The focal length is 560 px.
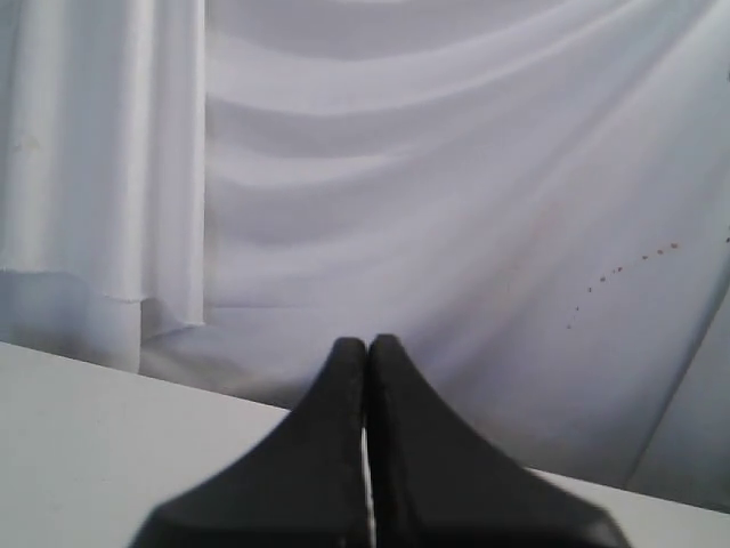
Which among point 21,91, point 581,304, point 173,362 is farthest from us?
point 173,362

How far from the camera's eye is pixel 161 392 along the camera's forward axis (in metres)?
0.736

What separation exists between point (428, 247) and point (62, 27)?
593 mm

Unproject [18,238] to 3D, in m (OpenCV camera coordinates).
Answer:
(-0.499, -0.015, 0.824)

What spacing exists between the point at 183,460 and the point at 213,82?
0.519 meters

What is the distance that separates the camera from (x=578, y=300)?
2.860 ft

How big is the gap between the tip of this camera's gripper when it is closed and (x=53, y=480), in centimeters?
56.2

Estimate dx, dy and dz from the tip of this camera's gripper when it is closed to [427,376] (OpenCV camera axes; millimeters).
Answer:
(102, 174, 787)

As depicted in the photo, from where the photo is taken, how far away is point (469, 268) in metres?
0.866

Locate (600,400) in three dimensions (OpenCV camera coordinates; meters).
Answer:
(0.378, 0.241, 0.901)

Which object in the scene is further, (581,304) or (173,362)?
(173,362)

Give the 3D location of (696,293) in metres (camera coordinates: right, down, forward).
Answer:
(0.503, 0.068, 0.856)

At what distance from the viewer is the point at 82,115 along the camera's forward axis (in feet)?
2.617

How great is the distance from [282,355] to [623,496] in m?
0.521

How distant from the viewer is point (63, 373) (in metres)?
0.731

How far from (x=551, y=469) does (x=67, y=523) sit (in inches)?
28.63

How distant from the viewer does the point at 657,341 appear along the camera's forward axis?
87.6 cm

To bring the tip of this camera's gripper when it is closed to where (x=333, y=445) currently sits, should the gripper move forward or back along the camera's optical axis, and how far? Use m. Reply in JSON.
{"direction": "back", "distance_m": 0.046}

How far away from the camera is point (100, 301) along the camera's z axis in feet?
2.792

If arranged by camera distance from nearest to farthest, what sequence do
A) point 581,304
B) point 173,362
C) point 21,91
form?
point 21,91 < point 581,304 < point 173,362

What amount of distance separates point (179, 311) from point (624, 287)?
0.696m

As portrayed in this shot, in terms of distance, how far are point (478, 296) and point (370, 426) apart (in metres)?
0.793

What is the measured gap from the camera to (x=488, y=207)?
84.5cm

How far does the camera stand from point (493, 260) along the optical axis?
0.862m

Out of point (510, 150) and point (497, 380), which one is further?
point (497, 380)

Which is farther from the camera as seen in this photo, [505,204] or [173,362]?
[173,362]

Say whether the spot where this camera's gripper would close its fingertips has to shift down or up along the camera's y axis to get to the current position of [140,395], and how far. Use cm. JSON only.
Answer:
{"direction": "down", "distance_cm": 15.4}
